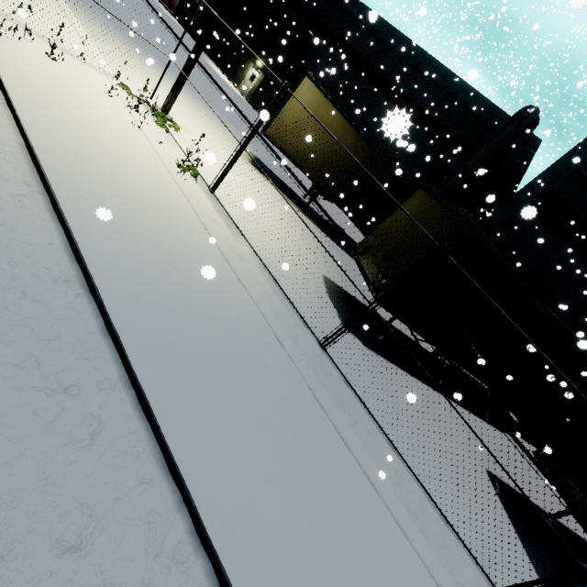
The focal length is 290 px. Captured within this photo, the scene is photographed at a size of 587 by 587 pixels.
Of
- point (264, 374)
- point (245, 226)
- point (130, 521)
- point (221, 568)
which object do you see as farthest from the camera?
point (245, 226)

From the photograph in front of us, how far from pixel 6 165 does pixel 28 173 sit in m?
0.22

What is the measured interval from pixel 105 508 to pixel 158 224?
393 cm

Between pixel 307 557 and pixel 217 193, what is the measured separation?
7707 mm

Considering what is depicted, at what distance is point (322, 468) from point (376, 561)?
1127mm

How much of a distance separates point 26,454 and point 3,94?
5.54m

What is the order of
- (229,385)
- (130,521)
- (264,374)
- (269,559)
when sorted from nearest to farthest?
(130,521) → (269,559) → (229,385) → (264,374)

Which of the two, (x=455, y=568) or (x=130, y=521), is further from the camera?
(x=455, y=568)

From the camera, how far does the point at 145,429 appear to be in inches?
111

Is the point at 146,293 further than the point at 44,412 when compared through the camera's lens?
Yes

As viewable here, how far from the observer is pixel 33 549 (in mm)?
1889

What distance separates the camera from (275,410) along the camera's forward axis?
3936mm

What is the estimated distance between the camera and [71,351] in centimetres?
281

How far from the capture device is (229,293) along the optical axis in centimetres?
500

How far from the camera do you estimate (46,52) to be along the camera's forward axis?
19.8ft

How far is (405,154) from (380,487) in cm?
2226

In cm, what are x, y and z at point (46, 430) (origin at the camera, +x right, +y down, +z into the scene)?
(-195, 108, 231)

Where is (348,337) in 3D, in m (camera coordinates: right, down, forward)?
(1.43, 1.14, 7.69)

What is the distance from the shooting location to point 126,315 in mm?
3324

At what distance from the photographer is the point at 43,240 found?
11.1 ft

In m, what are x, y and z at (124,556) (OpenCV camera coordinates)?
(-1.24, 1.92, 2.15)

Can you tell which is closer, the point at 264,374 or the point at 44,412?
the point at 44,412

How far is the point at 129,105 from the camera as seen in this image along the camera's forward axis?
6.83 meters
